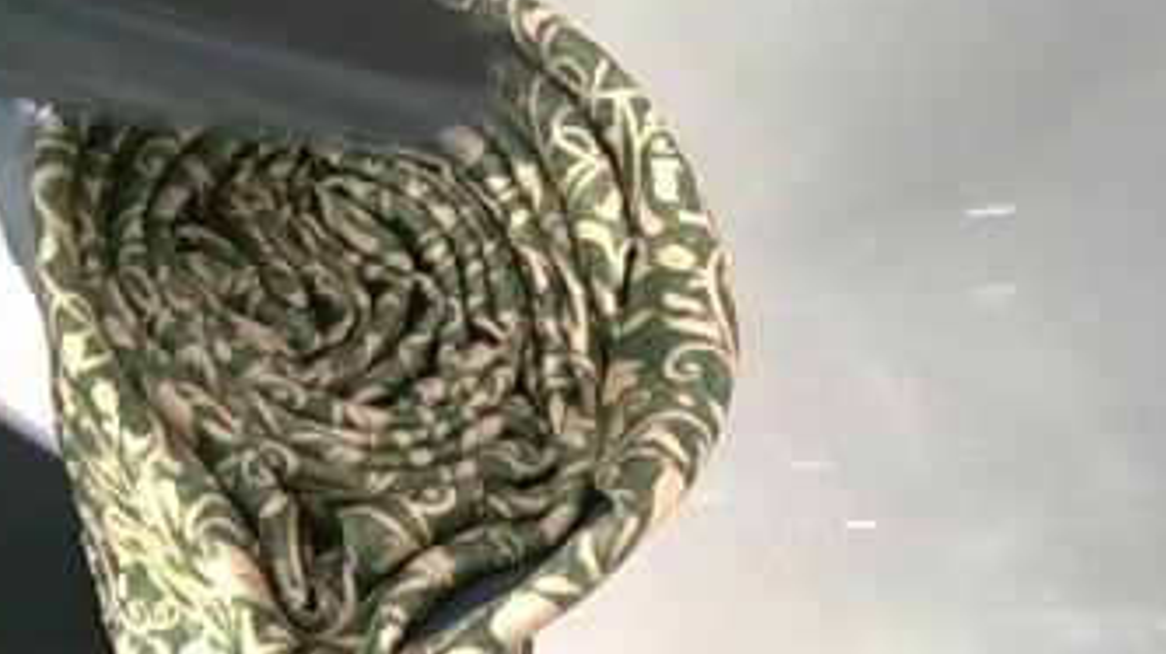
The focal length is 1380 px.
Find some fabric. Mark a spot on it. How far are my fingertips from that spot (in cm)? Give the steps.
Where the fingertips would meet: pixel (364, 631), depth ≈ 14.9 cm
Fabric: pixel (386, 396), depth ≈ 12.9 cm
Ahead = object depth - fingertip depth = 12.9 - 14.9 = -2.0 cm
Right of the fingertips ≈ 0.3 cm
Down from the fingertips ≈ -2.5 cm
Distance = sqrt(ahead^2 + right^2 + down^2) = sqrt((-2.0)^2 + 0.3^2 + (-2.5)^2) = 3.2 cm
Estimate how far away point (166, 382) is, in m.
0.12
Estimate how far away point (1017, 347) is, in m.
0.28
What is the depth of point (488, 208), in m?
0.14
